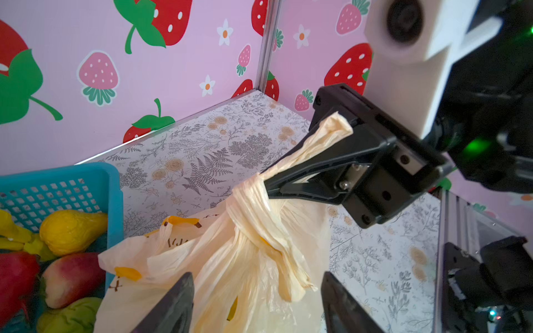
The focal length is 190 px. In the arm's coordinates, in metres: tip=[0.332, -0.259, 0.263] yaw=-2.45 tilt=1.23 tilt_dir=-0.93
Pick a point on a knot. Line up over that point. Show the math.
Knot: at (253, 207)
Spot straight below the gripper: below the image
Gap right in the image ≈ -0.003 m
Gap up in the image ≈ 0.037 m
Image right, in the arm's axes = (cos(yaw), sin(yaw)) = (cos(-2.45), sin(-2.45)) = (-0.770, -0.638)
Image up, in the arm's axes = (-sin(yaw), cos(yaw)) = (0.638, -0.770)
Move = gap right × image right + gap up × image up = -0.003 × (-0.770, -0.638) + 0.037 × (0.638, -0.770) = (0.026, -0.027) m
Goal = tip + move = (0.332, -0.259) + (0.026, -0.027) = (0.358, -0.286) m
Length of the move = √(0.026² + (-0.027)²) = 0.037 m
Lined up before the move (within 0.02 m)? 0.037 ≥ 0.02, so no
